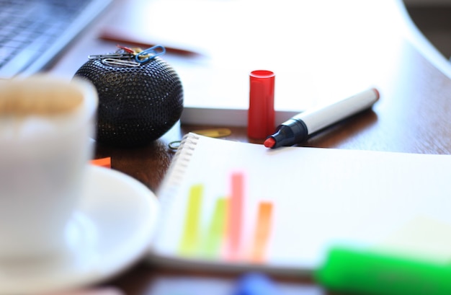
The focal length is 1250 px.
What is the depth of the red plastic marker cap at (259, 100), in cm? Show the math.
Edge pixels: (261, 69), (261, 139)
Physical size ≈ 4.3 cm
Size in the image = 139 − 69 = 70 px
Depth = focal length × physical size / size in the image = 1250 × 4.3 / 70 = 76.8 cm
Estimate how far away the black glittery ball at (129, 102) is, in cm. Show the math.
Edge pixels: (74, 75), (178, 75)
Physical size ≈ 6.0 cm
Size in the image = 178 − 74 = 104 px
Depth = focal length × physical size / size in the image = 1250 × 6.0 / 104 = 72.1 cm
